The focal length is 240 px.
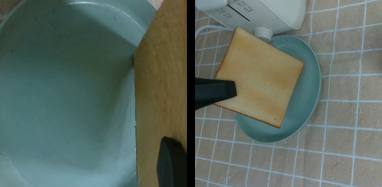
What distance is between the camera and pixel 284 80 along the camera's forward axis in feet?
1.250

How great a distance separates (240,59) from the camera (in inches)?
14.11

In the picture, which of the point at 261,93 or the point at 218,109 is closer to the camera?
the point at 261,93

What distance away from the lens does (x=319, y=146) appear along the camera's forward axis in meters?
0.374

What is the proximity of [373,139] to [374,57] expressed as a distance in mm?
122

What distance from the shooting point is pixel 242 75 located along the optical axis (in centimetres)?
36.0

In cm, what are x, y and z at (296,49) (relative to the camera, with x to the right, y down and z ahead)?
(1.5, -7.8, 43.4)

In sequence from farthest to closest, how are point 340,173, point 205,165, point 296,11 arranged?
point 205,165, point 296,11, point 340,173

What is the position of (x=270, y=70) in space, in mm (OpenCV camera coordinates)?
(-26, -35, 374)

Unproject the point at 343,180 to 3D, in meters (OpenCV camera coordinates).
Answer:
(0.078, 0.125, 0.339)

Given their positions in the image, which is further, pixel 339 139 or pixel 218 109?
pixel 218 109

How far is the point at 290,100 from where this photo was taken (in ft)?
1.389

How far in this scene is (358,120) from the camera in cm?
34.6

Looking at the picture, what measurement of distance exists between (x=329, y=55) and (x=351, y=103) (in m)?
0.094

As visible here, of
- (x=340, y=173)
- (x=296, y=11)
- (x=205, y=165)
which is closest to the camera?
(x=340, y=173)

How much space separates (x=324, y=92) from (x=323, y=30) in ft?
0.369

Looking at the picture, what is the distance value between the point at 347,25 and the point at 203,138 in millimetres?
369

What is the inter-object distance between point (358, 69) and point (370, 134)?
101mm

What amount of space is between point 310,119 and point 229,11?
0.664ft

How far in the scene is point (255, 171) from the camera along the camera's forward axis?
43.9cm

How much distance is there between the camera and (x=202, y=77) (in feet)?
1.911

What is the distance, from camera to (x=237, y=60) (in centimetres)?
35.6
